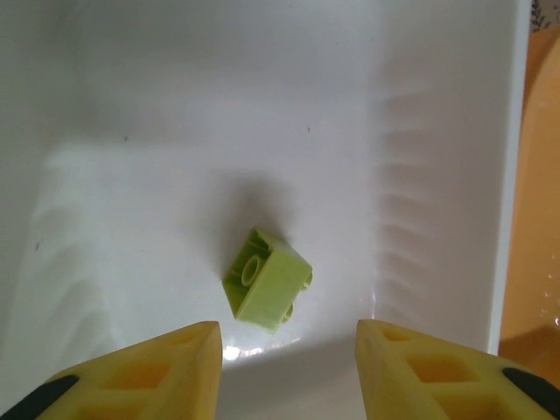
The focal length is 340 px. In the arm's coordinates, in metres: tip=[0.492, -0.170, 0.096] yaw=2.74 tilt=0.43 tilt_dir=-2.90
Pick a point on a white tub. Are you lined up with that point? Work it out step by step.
White tub: pixel (437, 131)
Spot straight below the gripper: (245, 271)
Offset right in the image ≈ 0.076 m
Offset up in the image ≈ 0.055 m
Image right, in the arm's axes = (cos(yaw), sin(yaw)) = (cos(2.74), sin(2.74)) = (-0.920, 0.391)
Image up, in the arm's axes = (-sin(yaw), cos(yaw)) = (-0.391, -0.920)
Move = offset right * image right + offset up * image up = 0.076 * (-0.920, 0.391) + 0.055 * (-0.391, -0.920) = (-0.091, -0.021) m
Goal = tip + move = (0.492, -0.170) + (-0.091, -0.021) = (0.401, -0.191) m
Distance to move = sqrt((-0.091)^2 + (-0.021)^2) = 0.093 m
Lined up (within 0.02 m)? 0.093 >= 0.02, so no
